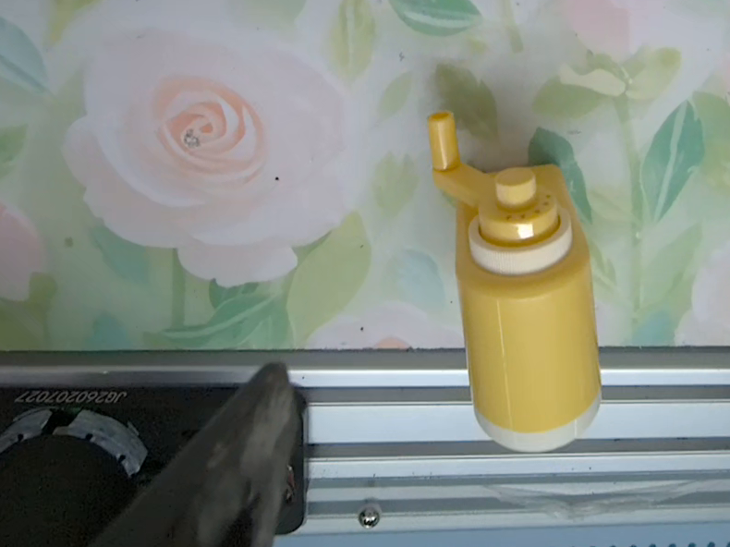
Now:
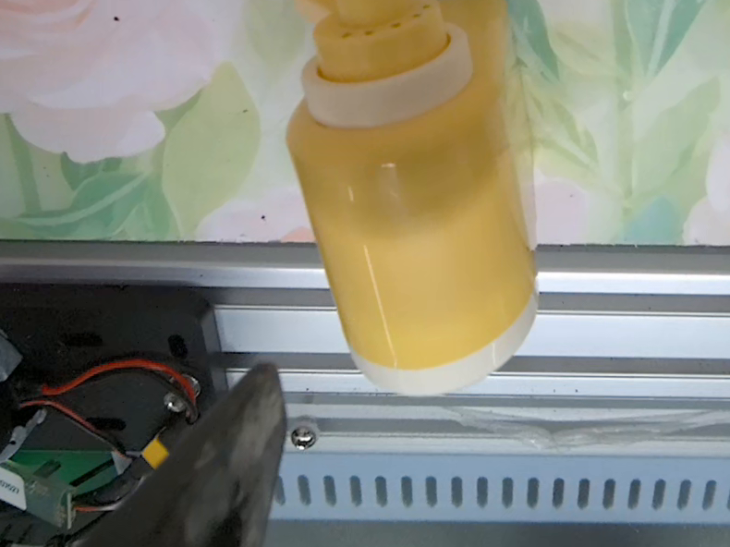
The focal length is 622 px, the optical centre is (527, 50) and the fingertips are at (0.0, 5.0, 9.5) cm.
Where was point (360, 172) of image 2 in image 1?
[507, 303]
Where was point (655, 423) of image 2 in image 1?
[650, 493]
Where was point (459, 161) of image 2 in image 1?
[568, 296]
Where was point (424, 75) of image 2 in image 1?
[552, 239]
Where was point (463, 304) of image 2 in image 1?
[567, 389]
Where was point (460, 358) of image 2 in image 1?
[555, 428]
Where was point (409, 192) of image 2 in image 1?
[536, 317]
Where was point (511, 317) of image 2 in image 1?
[588, 401]
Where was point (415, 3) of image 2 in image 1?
[540, 193]
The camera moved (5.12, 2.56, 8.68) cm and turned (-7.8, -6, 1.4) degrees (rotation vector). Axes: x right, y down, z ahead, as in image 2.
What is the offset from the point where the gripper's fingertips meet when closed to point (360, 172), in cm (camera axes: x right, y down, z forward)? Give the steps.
In image 1: (507, 303)
Lens distortion: small
Without the rotation = (507, 303) rotated by (7.8, 6, -1.4) degrees = (577, 209)
Parallax in x = 577 − 360 = 217 px
Pixels from centre = 577 − 527 = 50 px
Depth = (focal length × move right − pixels from centre × move ahead) / parallax = (622 × 5.12 − 50 × 8.68) / 217 = (3184.64 − 434) / 217 = 2750.64 / 217 = 12.7 cm
Right of the camera ≈ -3.4 cm
Down from the camera ≈ 2.3 cm
From the fingertips = (right, down, depth) − fingertips = (-3.4, 2.3, 12.7) − (0.0, 5.0, 9.5) = (-3.4, -2.7, 3.2) cm
Between the fingers? no
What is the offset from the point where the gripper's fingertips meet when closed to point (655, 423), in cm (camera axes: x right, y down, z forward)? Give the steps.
In image 1: (650, 493)
Lens distortion: small
Without the rotation = (650, 493) rotated by (7.8, 6, -1.4) degrees = (716, 382)
Parallax in x = 716 − 655 = 61 px
Pixels from centre = 716 − 527 = 189 px
Depth = (focal length × move right − pixels from centre × move ahead) / parallax = (622 × 5.12 − 189 × 8.68) / 61 = (3184.64 − 1640.52) / 61 = 1544.12 / 61 = 25.3 cm
Right of the camera ≈ 5.2 cm
Down from the camera ≈ 14.3 cm
From the fingertips = (right, down, depth) − fingertips = (5.2, 14.3, 25.3) − (0.0, 5.0, 9.5) = (5.2, 9.3, 15.8) cm
Between the fingers? no
